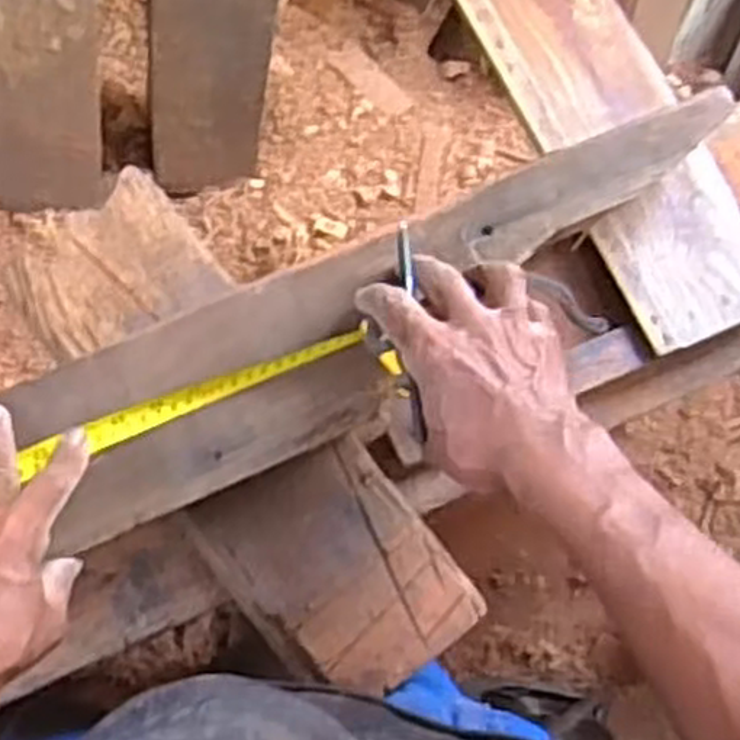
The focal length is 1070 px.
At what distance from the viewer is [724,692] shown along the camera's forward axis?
44.9 centimetres

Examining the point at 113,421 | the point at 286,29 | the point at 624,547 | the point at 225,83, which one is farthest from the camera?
the point at 286,29

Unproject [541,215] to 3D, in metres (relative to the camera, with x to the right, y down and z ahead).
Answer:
(0.109, -0.098, 0.691)

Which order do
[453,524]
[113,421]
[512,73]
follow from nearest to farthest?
1. [113,421]
2. [512,73]
3. [453,524]

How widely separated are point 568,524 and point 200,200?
0.746 metres

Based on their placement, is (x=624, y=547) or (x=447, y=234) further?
(x=447, y=234)

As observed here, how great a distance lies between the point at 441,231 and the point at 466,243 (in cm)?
1.7

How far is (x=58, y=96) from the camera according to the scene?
0.997 m

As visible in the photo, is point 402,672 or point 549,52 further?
point 549,52

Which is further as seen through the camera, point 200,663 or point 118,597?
point 200,663

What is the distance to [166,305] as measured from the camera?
0.734 metres

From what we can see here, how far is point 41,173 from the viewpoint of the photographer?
1064mm

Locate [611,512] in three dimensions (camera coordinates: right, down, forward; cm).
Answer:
(11.6, 6.9, 51.9)

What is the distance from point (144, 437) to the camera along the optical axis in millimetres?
642

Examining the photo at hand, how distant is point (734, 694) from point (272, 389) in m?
0.321

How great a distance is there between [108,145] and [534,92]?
0.508 meters

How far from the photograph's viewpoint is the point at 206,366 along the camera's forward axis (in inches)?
25.74

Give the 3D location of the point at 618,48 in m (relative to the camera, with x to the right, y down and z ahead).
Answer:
(0.188, -0.244, 0.833)

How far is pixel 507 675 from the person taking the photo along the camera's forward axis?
1.326m

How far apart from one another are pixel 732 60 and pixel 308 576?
2.886 feet

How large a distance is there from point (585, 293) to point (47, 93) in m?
0.542

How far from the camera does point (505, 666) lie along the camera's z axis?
132.9 cm

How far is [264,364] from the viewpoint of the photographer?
0.655 meters
